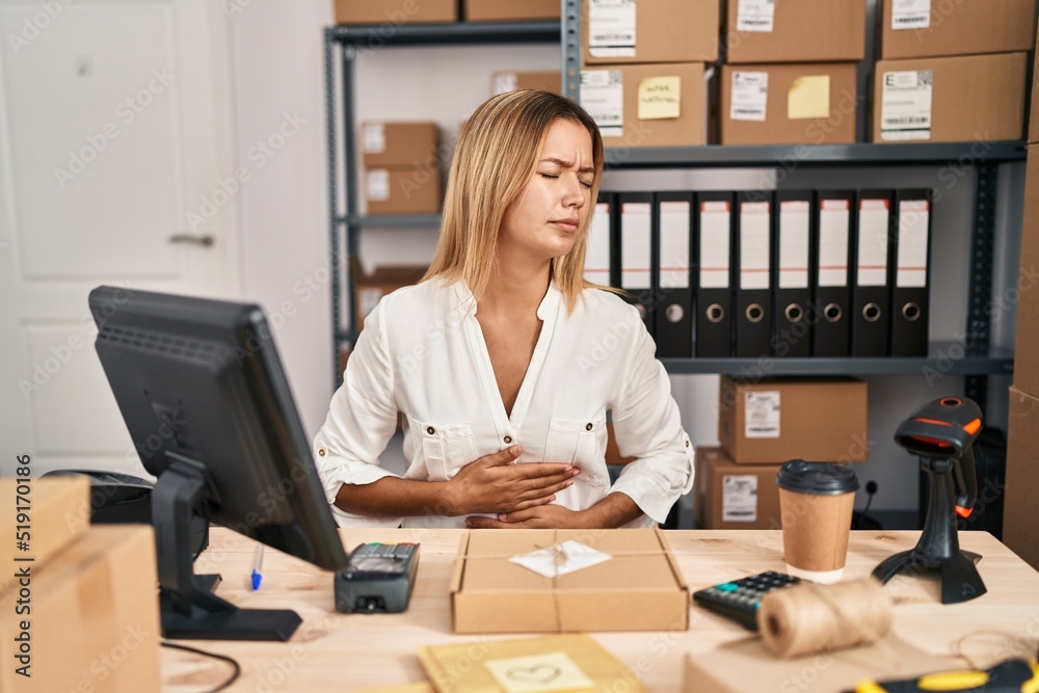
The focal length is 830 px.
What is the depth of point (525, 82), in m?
2.441
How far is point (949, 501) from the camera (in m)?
0.961
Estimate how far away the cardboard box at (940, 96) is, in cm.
188.7
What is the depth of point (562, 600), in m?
0.820
